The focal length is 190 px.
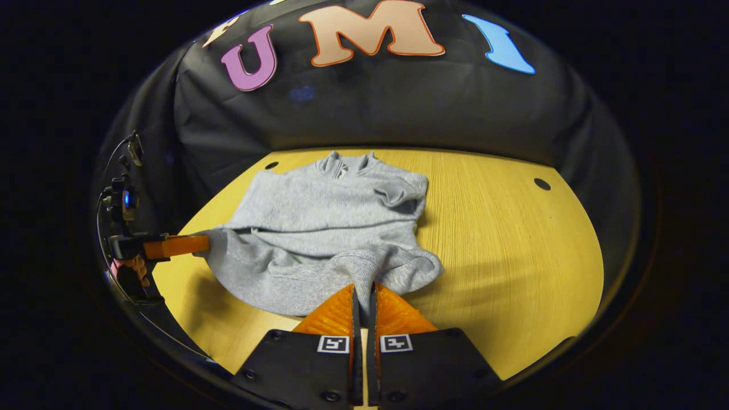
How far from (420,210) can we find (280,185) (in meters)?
0.268

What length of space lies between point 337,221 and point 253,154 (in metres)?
0.611

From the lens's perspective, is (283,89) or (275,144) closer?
(283,89)

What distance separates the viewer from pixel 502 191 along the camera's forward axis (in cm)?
31.3

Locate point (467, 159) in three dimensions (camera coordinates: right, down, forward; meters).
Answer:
(0.280, -0.157, 0.428)

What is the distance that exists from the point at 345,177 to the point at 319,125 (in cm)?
27.7

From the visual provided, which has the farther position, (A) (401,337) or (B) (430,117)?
(B) (430,117)

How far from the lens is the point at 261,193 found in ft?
1.087

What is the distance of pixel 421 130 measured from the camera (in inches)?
17.45

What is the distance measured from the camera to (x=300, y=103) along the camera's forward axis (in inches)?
17.97

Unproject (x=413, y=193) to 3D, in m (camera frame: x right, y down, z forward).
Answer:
(0.066, -0.025, 0.242)

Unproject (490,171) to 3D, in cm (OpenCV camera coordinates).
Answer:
(31.6, -11.1, 37.5)

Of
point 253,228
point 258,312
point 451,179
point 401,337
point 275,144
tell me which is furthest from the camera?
point 275,144

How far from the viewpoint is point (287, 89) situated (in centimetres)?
41.4

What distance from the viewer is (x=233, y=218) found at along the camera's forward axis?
30.9cm

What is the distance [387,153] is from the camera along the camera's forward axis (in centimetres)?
49.4

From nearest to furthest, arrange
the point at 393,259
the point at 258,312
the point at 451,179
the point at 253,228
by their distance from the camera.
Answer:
the point at 393,259
the point at 258,312
the point at 253,228
the point at 451,179

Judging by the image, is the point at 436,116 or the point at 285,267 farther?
the point at 436,116

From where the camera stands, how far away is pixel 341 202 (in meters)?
0.305

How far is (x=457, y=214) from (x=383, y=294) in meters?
0.227

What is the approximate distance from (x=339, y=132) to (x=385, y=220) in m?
0.401

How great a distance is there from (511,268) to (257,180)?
1.677 feet

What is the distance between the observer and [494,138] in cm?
38.5
